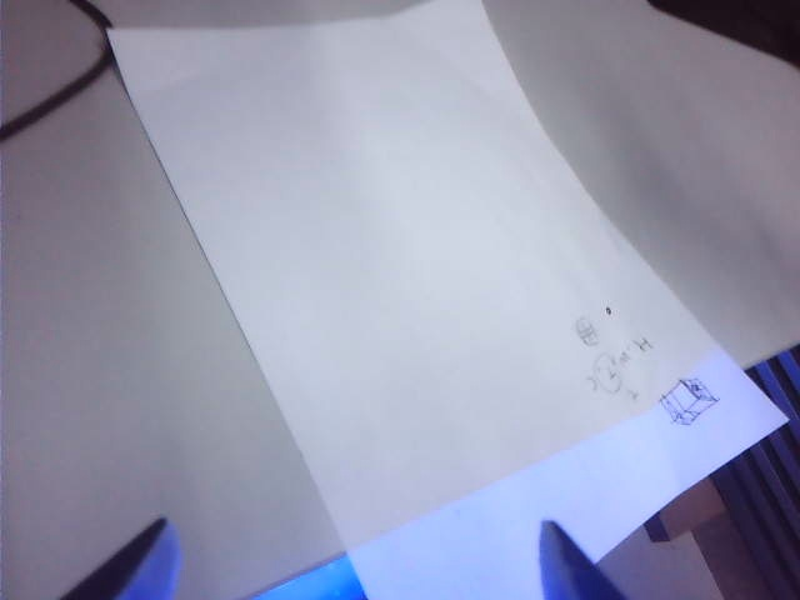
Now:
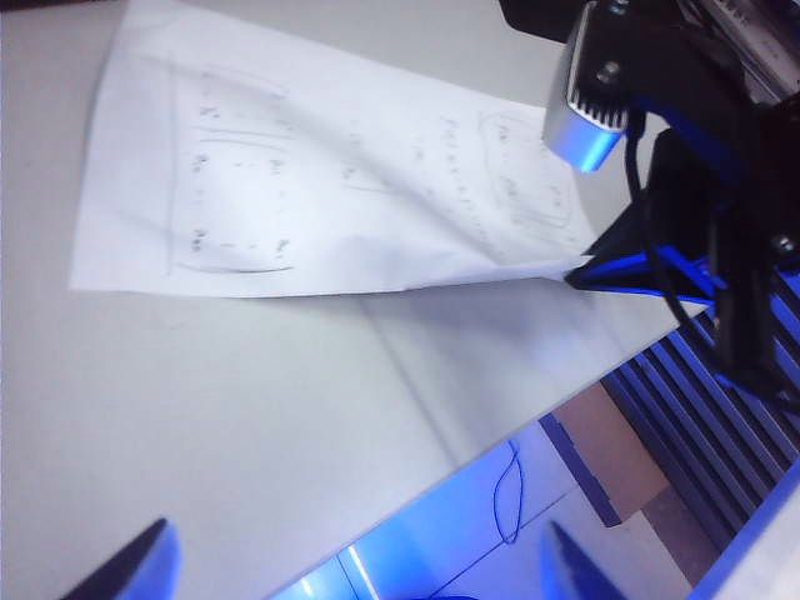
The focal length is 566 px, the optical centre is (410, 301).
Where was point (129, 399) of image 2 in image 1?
[242, 326]
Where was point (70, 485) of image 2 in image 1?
[181, 400]
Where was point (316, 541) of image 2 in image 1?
[406, 498]
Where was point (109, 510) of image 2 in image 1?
[214, 431]
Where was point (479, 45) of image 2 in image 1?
[617, 17]
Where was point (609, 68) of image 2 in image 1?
out of view
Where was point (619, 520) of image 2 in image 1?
[667, 537]
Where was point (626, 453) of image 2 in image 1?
hidden
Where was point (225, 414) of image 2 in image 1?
[330, 356]
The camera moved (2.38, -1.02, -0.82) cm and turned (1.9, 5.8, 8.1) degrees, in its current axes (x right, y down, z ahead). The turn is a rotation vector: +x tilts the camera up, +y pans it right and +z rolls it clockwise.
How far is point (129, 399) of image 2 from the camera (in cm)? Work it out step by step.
Same point in image 1: (242, 326)
Lens distortion: small
Corrected for the turn = (242, 326) rotated by (-1.9, -5.8, -8.1) degrees = (184, 375)
Parallax in x = 184 - 129 = 55 px
Pixels from centre = 184 - 410 = -226 px
Depth = (focal length * move right - pixels from centre * move ahead) / parallax = (566 * 2.38 - (-226) * (-0.82)) / 55 = (1347.08 - 185.32) / 55 = 1161.76 / 55 = 21.1 cm
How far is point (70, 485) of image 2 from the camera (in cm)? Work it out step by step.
Same point in image 1: (181, 400)
Lens distortion: small
Corrected for the turn = (181, 400) rotated by (-1.9, -5.8, -8.1) degrees = (128, 462)
Parallax in x = 128 - 70 = 58 px
Pixels from centre = 128 - 410 = -282 px
Depth = (focal length * move right - pixels from centre * move ahead) / parallax = (566 * 2.38 - (-282) * (-0.82)) / 58 = (1347.08 - 231.24) / 58 = 1115.84 / 58 = 19.2 cm
